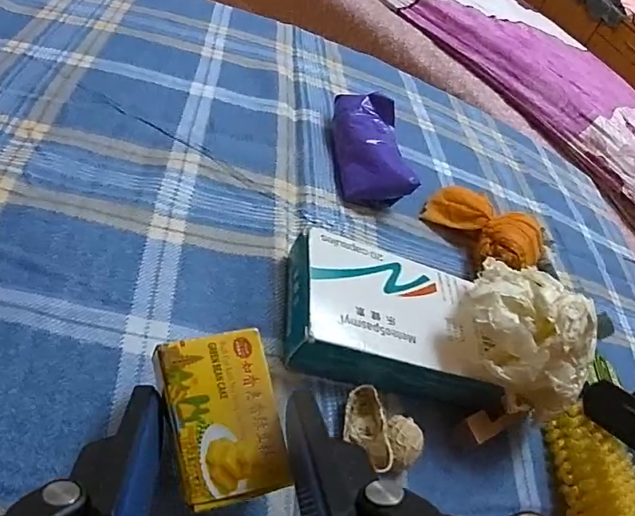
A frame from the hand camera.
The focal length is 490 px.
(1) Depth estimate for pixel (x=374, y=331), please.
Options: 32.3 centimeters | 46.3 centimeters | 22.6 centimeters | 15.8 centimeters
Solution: 15.8 centimeters
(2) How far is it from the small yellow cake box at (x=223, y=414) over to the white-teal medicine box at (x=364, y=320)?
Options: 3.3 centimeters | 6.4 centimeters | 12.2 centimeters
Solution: 6.4 centimeters
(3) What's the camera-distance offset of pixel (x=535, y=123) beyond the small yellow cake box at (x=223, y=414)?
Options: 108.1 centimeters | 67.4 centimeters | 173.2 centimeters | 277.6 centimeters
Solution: 67.4 centimeters
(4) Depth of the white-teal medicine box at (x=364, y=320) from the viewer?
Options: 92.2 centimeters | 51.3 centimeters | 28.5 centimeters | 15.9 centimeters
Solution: 15.9 centimeters
